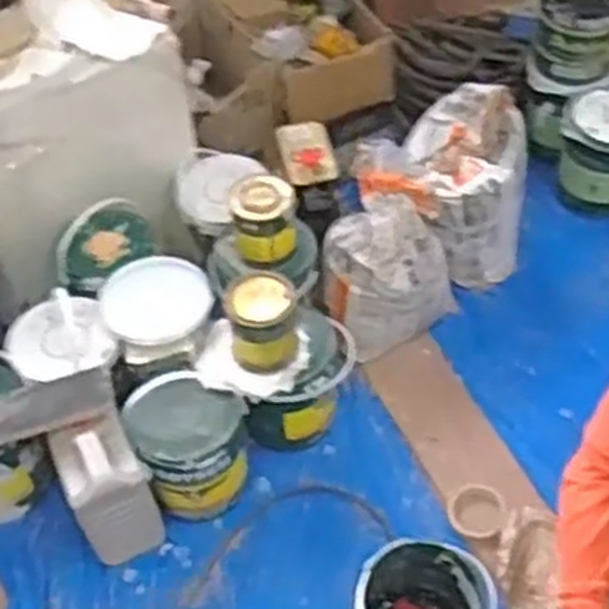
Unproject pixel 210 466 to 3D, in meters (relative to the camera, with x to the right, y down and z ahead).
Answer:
(-0.140, 0.243, 1.534)

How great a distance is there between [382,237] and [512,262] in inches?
14.93

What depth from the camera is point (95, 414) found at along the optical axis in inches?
60.11

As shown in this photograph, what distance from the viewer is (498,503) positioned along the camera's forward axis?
1.621 m

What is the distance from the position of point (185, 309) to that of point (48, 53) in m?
0.454

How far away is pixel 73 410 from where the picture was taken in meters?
1.538

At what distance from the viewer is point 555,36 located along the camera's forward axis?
1879 mm

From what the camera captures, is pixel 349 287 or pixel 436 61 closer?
pixel 349 287

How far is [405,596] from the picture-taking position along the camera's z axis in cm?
149.6

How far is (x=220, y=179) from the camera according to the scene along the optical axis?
5.875 feet

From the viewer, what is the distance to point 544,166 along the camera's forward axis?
2054mm

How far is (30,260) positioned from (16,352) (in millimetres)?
230

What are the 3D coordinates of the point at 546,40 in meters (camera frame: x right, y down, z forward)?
(0.471, -0.515, 1.915)

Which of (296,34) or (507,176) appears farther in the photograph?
(296,34)

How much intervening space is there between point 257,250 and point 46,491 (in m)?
0.511

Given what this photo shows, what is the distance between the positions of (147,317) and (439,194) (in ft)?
1.790

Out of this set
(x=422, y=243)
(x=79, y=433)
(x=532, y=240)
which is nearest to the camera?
(x=79, y=433)

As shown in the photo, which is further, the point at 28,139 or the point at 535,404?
the point at 535,404

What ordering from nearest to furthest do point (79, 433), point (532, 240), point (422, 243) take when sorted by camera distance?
1. point (79, 433)
2. point (422, 243)
3. point (532, 240)

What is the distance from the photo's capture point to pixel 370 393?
180.7cm

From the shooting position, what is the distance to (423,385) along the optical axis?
177.3 cm

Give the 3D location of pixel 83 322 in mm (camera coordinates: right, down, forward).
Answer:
(-346, 28, 1614)

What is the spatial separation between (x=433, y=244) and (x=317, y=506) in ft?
1.576
